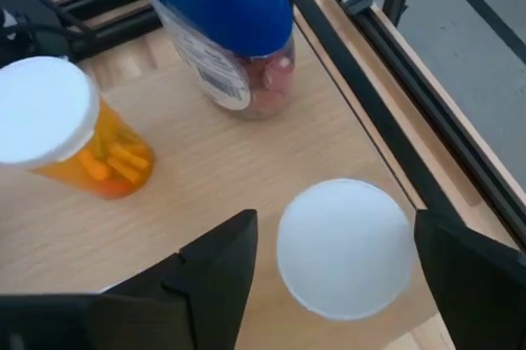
Q: Where along the depth axis is the blue-capped bottle, counting from the camera?
A: 0.123 meters
Q: Which way should the end effector shift to line up with the blue-capped bottle, left or right?
A: left
Q: What vertical jog, in the gripper's own frame, puts the fingertips in line with the white cap at (37, 98)?
A: up: 0.034 meters
Q: Question for the scene: gripper goes 0.044 meters ahead in its facing direction — is the white cap at (37, 98) still beyond it?
A: no
Q: Robot, how far up or down in your own frame do you need to shift to line up with the blue-capped bottle?
A: up: 0.065 meters
Q: Sideways, where's the white cap at (37, 98) compared to the fingertips?
A: left: 0.115 meters
